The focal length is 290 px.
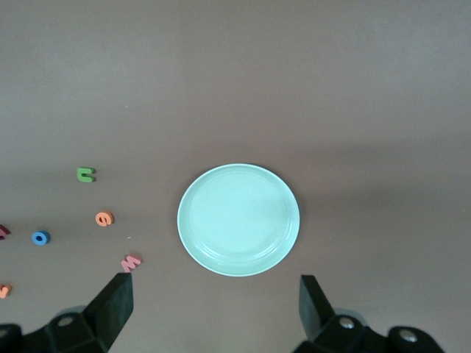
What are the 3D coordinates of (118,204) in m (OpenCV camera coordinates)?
(-0.202, 0.045, 0.482)

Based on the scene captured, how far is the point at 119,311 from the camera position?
0.441 ft

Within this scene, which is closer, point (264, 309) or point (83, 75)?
point (83, 75)

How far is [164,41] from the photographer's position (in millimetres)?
415

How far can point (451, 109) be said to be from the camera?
0.439 m

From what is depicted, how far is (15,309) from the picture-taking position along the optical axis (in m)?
0.539

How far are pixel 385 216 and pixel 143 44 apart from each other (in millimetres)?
478

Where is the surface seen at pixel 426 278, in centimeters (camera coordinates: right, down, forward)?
(34.8, 18.7, 51.8)

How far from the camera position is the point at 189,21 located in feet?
1.339

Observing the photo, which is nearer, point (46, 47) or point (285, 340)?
point (46, 47)

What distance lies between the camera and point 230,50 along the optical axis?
16.46 inches

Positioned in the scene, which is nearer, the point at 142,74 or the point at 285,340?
the point at 142,74

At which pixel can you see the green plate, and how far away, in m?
(238, 219), 0.485 m

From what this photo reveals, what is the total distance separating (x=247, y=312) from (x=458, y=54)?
0.551 m

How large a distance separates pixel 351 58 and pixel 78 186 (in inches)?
18.81

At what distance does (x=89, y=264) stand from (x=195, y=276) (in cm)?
19.2

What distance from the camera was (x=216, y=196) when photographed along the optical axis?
0.473m

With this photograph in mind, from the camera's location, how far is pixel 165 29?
41.1cm
